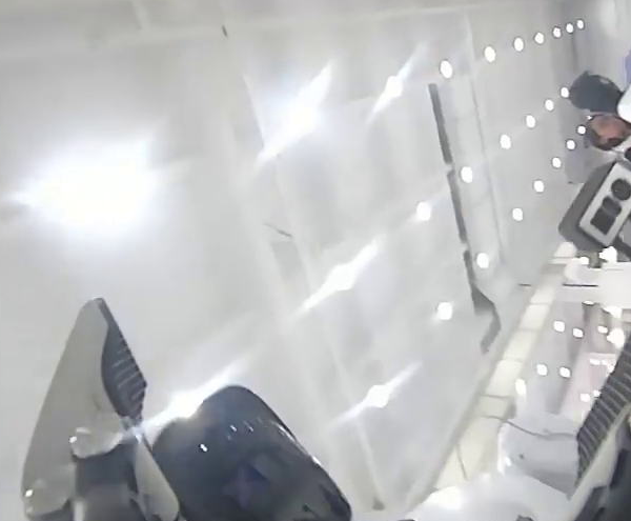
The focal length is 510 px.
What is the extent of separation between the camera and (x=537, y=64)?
7.28m

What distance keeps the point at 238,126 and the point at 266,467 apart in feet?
13.87

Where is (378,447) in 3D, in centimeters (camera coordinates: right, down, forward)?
(68.9, 182.0, 482.7)

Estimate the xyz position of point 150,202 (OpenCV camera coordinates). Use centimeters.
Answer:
(-119.7, -44.5, 396.3)

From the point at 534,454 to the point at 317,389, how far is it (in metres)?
4.07

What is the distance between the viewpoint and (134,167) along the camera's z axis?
3.95 metres

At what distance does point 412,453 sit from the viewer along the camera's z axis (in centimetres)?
508.1

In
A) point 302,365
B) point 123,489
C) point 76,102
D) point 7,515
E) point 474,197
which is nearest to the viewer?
point 123,489

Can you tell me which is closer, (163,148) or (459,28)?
(163,148)

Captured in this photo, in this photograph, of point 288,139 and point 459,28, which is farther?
point 459,28

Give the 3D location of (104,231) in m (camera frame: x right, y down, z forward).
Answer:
(-1.478, -0.216, 3.770)

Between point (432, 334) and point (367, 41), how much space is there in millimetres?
3315

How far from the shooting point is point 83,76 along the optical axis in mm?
3845

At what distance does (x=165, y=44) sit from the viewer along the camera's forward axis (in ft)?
13.84

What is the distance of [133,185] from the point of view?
391.6 centimetres

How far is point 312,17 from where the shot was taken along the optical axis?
16.888 feet

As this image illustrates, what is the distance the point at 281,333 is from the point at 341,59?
9.620 ft

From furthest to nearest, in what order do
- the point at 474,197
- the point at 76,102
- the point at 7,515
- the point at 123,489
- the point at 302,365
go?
1. the point at 474,197
2. the point at 302,365
3. the point at 76,102
4. the point at 7,515
5. the point at 123,489

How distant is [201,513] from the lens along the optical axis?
1.582ft

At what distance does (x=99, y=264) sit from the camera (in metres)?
3.72

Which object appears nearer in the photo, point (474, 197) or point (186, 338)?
point (186, 338)

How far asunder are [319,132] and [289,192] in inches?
29.56

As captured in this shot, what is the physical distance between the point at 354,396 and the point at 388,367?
53.2cm
